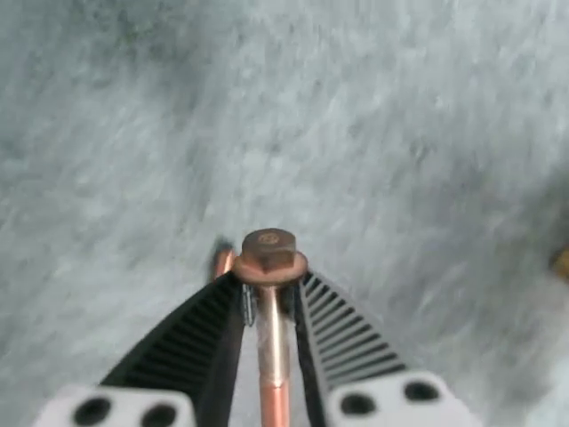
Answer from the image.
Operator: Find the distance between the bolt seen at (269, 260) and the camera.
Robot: 4.5 inches.
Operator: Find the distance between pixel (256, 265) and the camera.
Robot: 4.6 inches.
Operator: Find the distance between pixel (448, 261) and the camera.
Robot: 8.2 inches.
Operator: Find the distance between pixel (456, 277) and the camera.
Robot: 8.3 inches.
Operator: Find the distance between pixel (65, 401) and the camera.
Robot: 2.9 inches.
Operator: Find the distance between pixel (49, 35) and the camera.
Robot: 6.7 inches.
